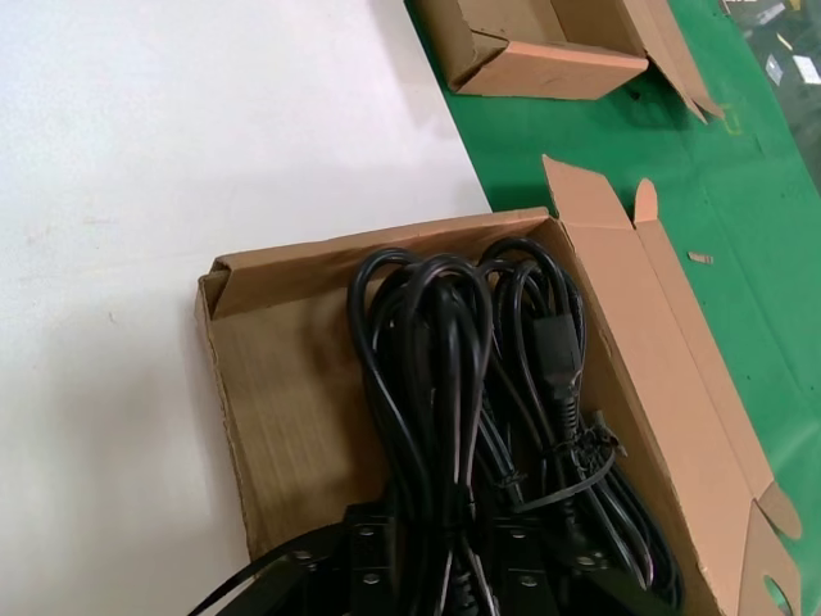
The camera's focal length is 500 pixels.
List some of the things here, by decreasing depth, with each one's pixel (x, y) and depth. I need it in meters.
1. brown cardboard box: [559, 49], 0.338 m
2. brown cardboard box: [305, 448], 0.211 m

